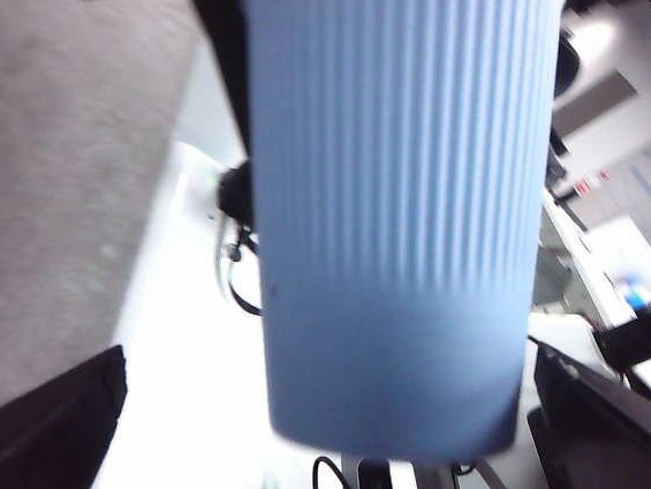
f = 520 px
Along the viewing direction, how far away is point x=462, y=271? In mm, please. A rough figure will do.
89 millimeters
How far from the camera would you say point x=516, y=195 is? In mm, please. A rough figure will do.
91 millimeters
How far from the camera would you say point x=112, y=301 is? In mm, please. A rough figure will do.
348 millimeters
Does point x=57, y=354 appear closer to the camera than point x=361, y=108 in this picture? (Y/N)
N
Depth to point x=383, y=68, please. In mm, please. A rough figure will do.
82 millimeters
